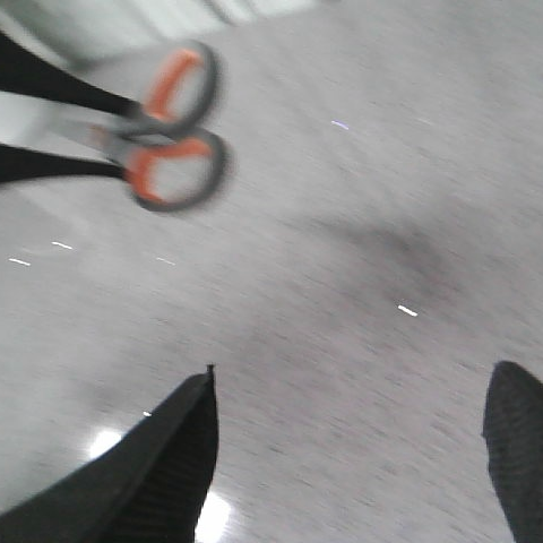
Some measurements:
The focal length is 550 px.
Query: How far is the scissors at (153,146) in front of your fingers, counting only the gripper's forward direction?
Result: 17 centimetres
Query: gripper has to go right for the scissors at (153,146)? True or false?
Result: false
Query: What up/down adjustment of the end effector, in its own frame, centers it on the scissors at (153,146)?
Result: 3 centimetres up
